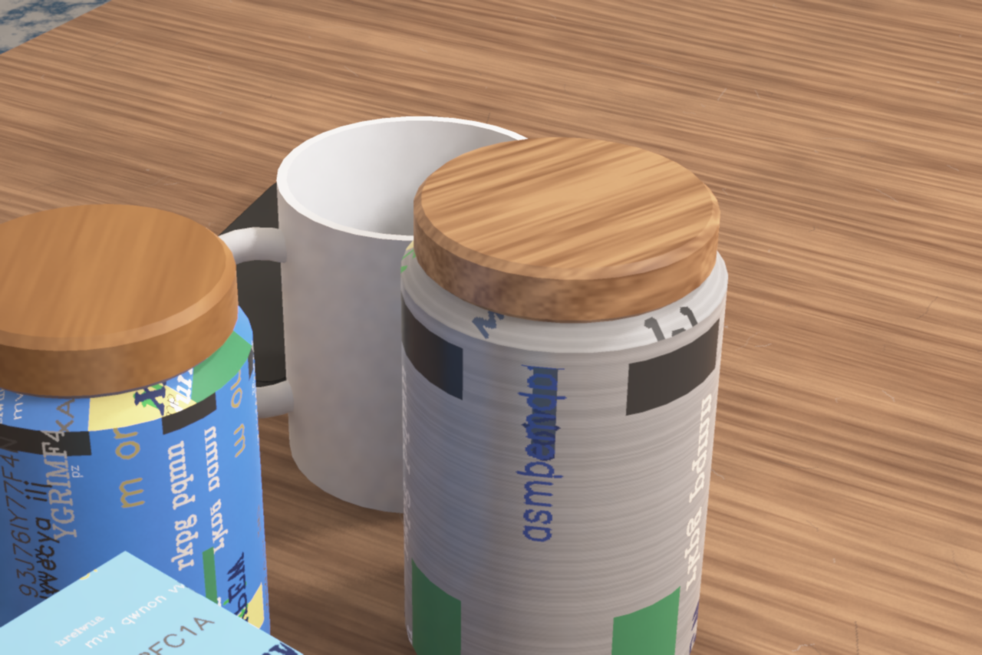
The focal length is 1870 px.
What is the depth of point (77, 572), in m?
0.41
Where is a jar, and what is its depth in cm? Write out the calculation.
Location: (558, 400)
Opposite edges: (402, 396), (716, 396)
Size in pixels = 716 - 402 = 314 px
Actual size ≈ 8.1 cm
Depth = focal length × actual size / size in pixels = 1870 × 8.1 / 314 = 48.2 cm
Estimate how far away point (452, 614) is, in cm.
49.5
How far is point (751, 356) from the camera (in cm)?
67.1
